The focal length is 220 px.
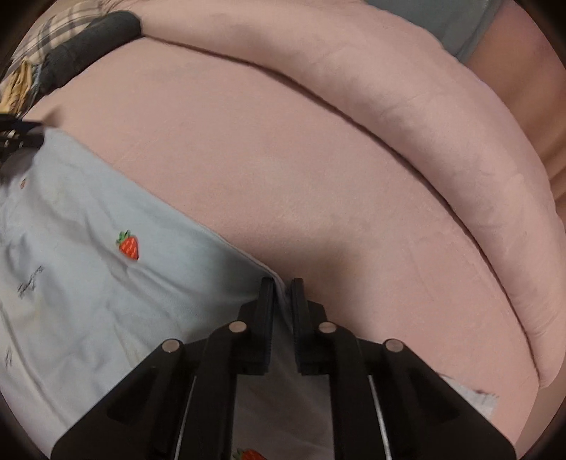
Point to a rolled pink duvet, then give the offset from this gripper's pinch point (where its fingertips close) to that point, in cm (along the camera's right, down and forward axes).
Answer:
(442, 123), offset (11.8, -11.8, -1.1)

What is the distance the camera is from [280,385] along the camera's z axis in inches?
4.55

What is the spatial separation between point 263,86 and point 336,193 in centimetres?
11.9

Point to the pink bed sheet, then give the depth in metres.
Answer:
(283, 159), 0.130 metres

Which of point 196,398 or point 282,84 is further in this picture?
point 282,84

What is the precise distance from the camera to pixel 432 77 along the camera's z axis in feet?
0.367

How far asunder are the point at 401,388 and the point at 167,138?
174mm

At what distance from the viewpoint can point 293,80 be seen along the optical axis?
16.8 cm

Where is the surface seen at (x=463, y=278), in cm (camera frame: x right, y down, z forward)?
(13.3, 3.6, 11.9)

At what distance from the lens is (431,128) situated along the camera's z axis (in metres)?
0.125

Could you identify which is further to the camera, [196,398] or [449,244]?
[449,244]

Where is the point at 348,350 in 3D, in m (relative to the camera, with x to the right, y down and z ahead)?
(0.022, 0.042, 0.065)

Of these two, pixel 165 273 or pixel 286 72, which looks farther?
pixel 286 72

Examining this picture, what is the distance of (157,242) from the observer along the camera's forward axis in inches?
4.62

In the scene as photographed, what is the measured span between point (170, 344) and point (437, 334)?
0.152 m

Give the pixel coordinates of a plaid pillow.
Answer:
(60, 31)

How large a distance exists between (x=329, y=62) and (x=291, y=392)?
0.253 meters

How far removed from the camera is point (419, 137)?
0.447 feet

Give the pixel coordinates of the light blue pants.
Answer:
[88,276]

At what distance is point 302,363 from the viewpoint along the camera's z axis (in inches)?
2.60

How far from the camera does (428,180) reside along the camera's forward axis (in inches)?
6.01
